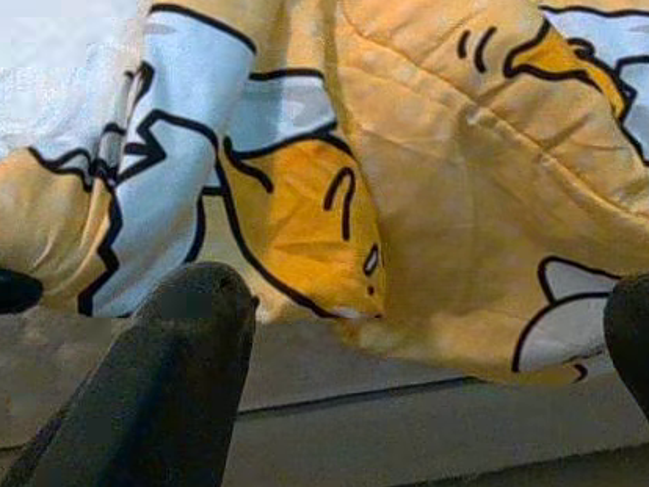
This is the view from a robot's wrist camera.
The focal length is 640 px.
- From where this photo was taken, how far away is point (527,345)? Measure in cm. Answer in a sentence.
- In this image, the depth of point (527,345) is roughly 48.9 centimeters.
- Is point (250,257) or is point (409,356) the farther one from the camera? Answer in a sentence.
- Of point (250,257) and point (409,356), the camera is farther from point (409,356).
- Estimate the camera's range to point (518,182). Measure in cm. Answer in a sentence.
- Point (518,182) has a depth from the camera of 43.7 centimeters.
